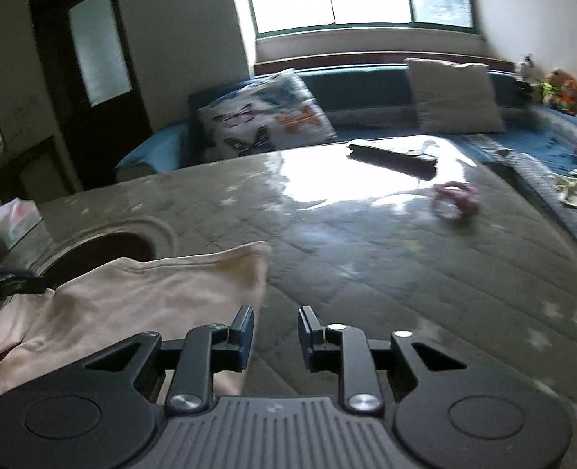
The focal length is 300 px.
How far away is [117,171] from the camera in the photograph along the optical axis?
1.256 m

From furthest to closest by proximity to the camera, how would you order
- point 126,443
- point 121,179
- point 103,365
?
point 121,179 > point 103,365 > point 126,443

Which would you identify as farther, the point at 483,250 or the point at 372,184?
the point at 372,184

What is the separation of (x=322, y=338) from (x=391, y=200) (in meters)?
0.311

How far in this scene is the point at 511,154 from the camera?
120.2cm

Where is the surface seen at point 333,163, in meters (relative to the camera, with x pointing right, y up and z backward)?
(0.074, 0.117, -0.492)

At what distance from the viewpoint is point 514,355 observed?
0.551 feet

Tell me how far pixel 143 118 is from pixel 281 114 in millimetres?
1204

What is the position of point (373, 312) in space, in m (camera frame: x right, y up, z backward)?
(0.069, -0.063, -0.234)

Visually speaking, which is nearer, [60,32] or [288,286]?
[288,286]

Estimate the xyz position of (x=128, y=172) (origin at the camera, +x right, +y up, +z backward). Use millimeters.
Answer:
(-737, 290, -1254)

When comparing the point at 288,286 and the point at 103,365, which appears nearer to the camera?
the point at 103,365

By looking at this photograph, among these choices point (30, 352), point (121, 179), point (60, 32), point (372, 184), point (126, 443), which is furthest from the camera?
point (60, 32)

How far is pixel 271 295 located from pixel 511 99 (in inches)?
86.84

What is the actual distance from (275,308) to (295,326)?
0.028 meters

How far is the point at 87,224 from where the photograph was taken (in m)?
0.467

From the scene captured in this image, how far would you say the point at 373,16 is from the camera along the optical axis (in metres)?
2.071

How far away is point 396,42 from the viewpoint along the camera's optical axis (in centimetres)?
207.3

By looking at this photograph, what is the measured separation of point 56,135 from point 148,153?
57.59 inches

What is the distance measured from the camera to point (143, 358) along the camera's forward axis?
0.230 feet

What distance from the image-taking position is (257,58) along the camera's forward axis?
7.249 ft

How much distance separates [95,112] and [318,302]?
2.637 meters

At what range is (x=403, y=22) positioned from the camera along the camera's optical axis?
81.41 inches
